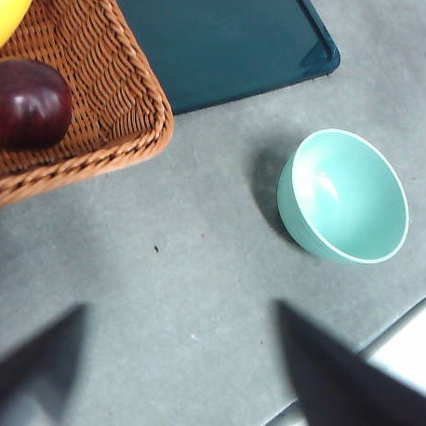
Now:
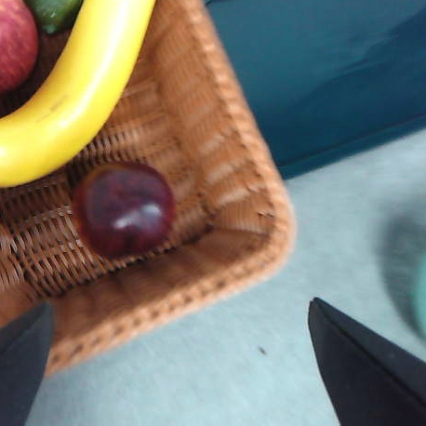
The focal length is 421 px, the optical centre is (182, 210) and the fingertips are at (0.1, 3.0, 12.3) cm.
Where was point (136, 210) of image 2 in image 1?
[35, 88]
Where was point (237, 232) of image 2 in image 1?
[127, 134]
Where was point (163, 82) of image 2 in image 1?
[58, 24]
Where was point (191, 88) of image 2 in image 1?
[82, 22]
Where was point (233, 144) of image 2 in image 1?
[120, 58]
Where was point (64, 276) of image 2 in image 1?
out of view
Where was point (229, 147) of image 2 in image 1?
[116, 62]
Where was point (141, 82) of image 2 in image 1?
[40, 23]
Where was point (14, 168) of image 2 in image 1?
out of view
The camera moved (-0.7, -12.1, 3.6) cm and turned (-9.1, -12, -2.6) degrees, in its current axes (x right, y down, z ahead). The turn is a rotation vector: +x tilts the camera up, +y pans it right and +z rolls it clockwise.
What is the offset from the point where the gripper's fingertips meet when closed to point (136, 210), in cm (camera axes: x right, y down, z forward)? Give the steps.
Match in image 1: (35, 88)
Lens distortion: small
Without the rotation = (35, 88) rotated by (9.1, 12, 2.6) degrees = (130, 15)
Disparity in y = 15 - 210 = -195 px
Pixels from centre = 15 - 210 = -195 px
Depth = (focal length * move down - pixels from centre * move ahead) / disparity = (421 * (-12.1) - (-195) * 3.6) / (-195) = (-5094.1 - (-702)) / (-195) = -4392.1 / (-195) = 22.5 cm
Right of the camera = (x - centre x) * depth / focal length = (136 - 182) * 22.5 / 421 = -2.5 cm
Down from the camera = (y - centre y) * depth / focal length = (210 - 210) * 22.5 / 421 = 0.0 cm
From the fingertips = (right, down, depth) - fingertips = (-2.5, 0.0, 22.5) - (0.1, 3.0, 12.3) = (-2.6, -3.0, 10.2) cm
Between the fingers? no
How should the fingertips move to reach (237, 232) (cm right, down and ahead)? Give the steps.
Match in image 1: (127, 134)
Lens distortion: small
Without the rotation = (127, 134) rotated by (9.1, 12, 2.6) degrees = (220, 62)
Disparity in y = 62 - 232 = -170 px
Pixels from centre = 62 - 210 = -148 px
Depth = (focal length * move down - pixels from centre * move ahead) / disparity = (421 * (-12.1) - (-148) * 3.6) / (-170) = (-5094.1 - (-532.8)) / (-170) = -4561.3 / (-170) = 26.8 cm
Right of the camera = (x - centre x) * depth / focal length = (237 - 182) * 26.8 / 421 = 3.5 cm
Down from the camera = (y - centre y) * depth / focal length = (232 - 210) * 26.8 / 421 = 1.4 cm
From the fingertips = (right, down, depth) - fingertips = (3.5, 1.4, 26.8) - (0.1, 3.0, 12.3) = (3.4, -1.6, 14.5) cm
Between the fingers? no
